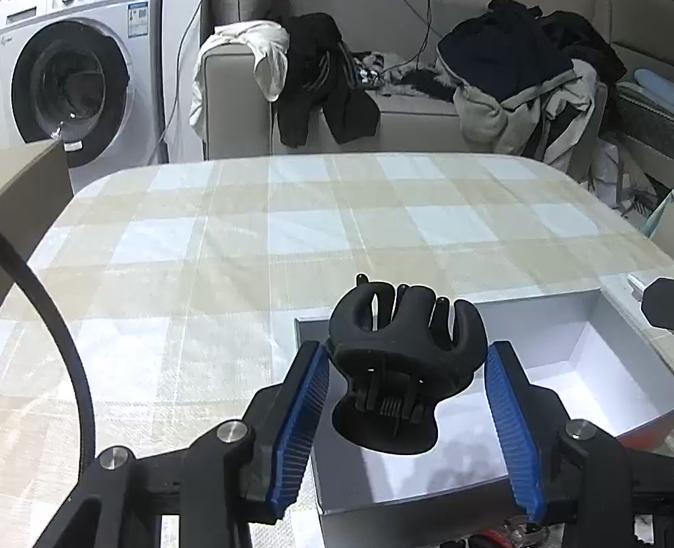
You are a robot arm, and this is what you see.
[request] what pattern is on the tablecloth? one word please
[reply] checkered
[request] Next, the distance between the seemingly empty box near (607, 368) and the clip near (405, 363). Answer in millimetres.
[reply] Roughly 180 mm
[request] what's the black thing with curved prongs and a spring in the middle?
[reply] it's a black claw hair clip.
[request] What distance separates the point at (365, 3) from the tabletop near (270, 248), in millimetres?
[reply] Roughly 1477 mm
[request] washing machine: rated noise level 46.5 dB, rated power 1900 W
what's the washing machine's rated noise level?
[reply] the washing machine's rated noise level is 46.5 dB.
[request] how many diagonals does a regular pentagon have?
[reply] a regular pentagon has five diagonals.
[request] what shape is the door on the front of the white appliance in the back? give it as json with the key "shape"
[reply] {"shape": "round"}
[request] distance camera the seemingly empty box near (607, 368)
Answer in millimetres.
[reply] Roughly 208 mm
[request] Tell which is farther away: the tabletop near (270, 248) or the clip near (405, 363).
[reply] The tabletop
